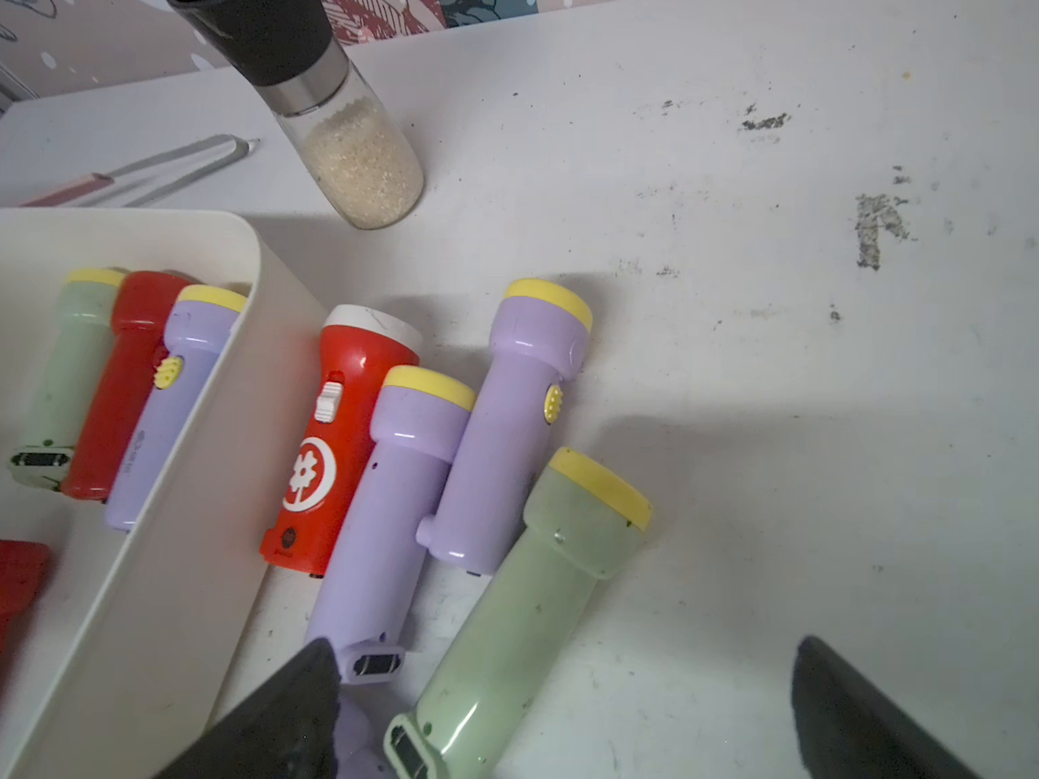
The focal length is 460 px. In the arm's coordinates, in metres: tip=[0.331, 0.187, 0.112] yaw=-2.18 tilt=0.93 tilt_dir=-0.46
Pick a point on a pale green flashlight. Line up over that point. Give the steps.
Pale green flashlight: at (524, 618)
Where the gripper would land: (615, 652)
Error right in the picture ≈ -0.028 m
Error up in the picture ≈ 0.010 m
Picture right, in the arm's axes = (cos(yaw), sin(yaw)) = (cos(-2.18), sin(-2.18)) = (-0.572, -0.820)
Picture up, in the arm's axes = (-sin(yaw), cos(yaw)) = (0.820, -0.572)
Move = error right · picture right + error up · picture up = -0.028 · (-0.572, -0.820) + 0.010 · (0.820, -0.572) = (0.024, 0.017) m
New position = tip + move = (0.331, 0.187) + (0.024, 0.017) = (0.355, 0.204) m
Distance to move = √(0.024² + 0.017²) = 0.029 m
Lined up already (within 0.02 m)? 0.029 ≥ 0.02, so no
